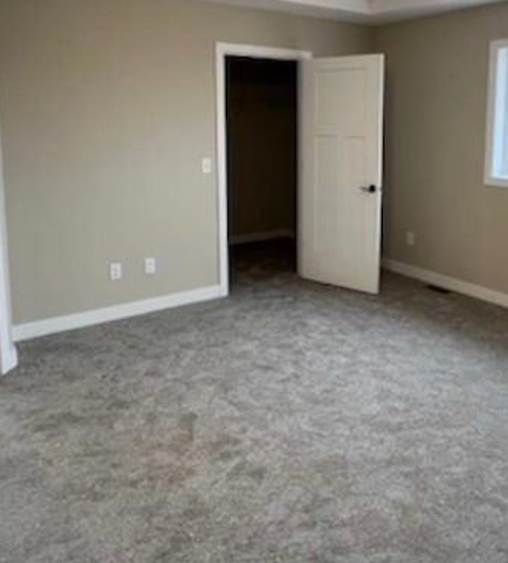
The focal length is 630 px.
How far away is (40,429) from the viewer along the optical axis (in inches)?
129

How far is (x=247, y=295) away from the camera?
18.0 feet

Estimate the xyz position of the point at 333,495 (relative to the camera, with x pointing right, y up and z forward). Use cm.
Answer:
(34, -88, 261)

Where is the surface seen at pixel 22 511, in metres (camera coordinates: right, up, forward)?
(-0.89, -0.90, 2.64)

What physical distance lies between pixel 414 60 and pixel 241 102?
2565 mm

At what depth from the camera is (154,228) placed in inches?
198

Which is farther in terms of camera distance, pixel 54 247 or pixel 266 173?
pixel 266 173

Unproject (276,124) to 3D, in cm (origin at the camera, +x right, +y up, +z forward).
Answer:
(30, 197, 777)

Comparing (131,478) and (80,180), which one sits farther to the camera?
(80,180)

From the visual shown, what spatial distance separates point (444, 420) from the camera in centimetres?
318

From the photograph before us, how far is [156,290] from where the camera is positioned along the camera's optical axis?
5131mm

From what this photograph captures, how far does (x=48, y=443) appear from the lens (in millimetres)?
3148

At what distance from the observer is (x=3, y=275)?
394 centimetres

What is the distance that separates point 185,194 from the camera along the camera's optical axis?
202 inches

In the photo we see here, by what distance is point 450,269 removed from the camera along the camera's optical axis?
5.45 meters

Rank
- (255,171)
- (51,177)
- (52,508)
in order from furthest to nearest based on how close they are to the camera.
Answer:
(255,171) → (51,177) → (52,508)

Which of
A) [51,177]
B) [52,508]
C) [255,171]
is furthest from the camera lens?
[255,171]

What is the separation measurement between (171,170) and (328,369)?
2142 mm

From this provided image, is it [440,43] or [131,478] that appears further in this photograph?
[440,43]

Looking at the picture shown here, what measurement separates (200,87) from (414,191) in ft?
7.10

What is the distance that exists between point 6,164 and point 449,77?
139 inches

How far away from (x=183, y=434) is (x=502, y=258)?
122 inches

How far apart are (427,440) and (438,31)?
373 centimetres
